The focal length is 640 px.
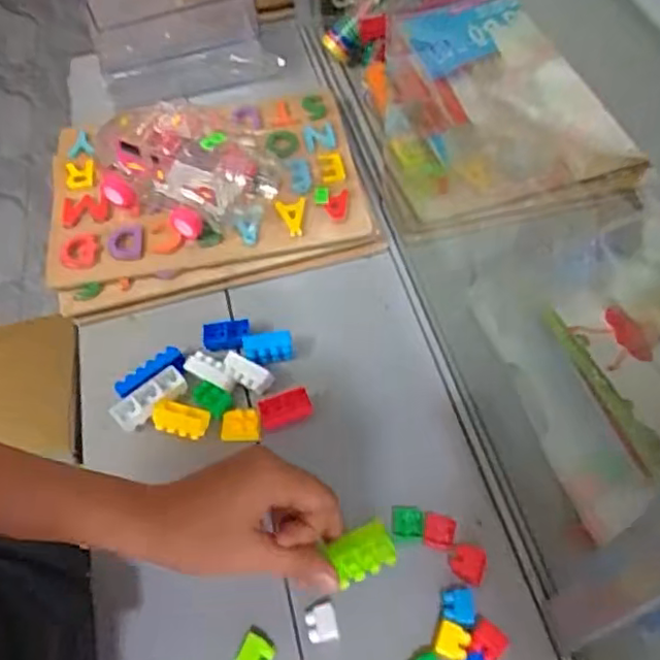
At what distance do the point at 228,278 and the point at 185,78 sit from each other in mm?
339

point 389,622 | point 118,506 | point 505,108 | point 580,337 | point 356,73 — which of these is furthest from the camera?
point 356,73

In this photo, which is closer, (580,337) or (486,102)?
(580,337)

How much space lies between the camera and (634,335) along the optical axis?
50.5cm

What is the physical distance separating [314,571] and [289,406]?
0.599 feet

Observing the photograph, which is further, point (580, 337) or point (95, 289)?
point (95, 289)

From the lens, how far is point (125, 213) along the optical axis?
24.30 inches

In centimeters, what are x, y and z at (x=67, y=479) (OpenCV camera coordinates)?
(-13.3, 7.6, 32.5)

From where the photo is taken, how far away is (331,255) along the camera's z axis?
598 mm

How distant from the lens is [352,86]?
730 mm

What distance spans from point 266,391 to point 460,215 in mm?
248

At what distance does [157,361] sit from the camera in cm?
53.1

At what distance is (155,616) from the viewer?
0.44 m

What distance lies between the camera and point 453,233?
600 mm

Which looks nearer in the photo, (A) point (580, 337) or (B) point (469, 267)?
(A) point (580, 337)

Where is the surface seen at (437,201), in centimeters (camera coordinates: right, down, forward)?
(10.3, -12.2, 61.0)

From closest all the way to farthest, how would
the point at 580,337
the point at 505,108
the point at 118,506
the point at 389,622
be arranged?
1. the point at 118,506
2. the point at 389,622
3. the point at 580,337
4. the point at 505,108

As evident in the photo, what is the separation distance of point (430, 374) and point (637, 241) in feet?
0.62

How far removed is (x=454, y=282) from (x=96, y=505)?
14.12 inches

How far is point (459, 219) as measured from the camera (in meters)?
0.60

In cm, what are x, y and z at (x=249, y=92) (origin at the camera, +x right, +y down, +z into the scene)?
(-9.9, -29.1, 78.6)

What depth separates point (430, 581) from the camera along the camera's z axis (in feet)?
1.42

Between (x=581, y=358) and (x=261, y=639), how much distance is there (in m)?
0.30
